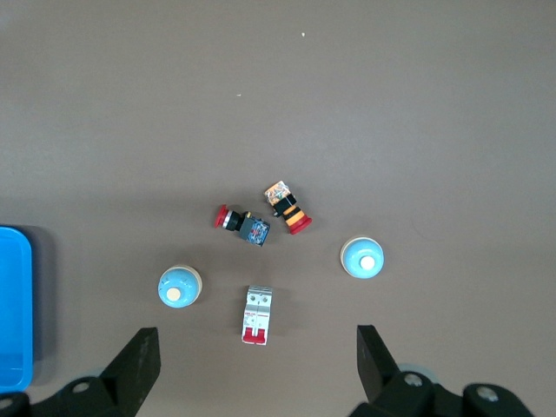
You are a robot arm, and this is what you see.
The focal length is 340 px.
Need depth of point x=50, y=275 from the camera. -> roughly 52.7 centimetres
Does the gap between the lens and point x=300, y=402 exceed 30 centimetres? True or false? -> true
So how far away from us is point x=227, y=41 in this picture? -> roughly 48.8 centimetres
Is point x=270, y=374 less than 40 centimetres out from the lens? True or false? -> false
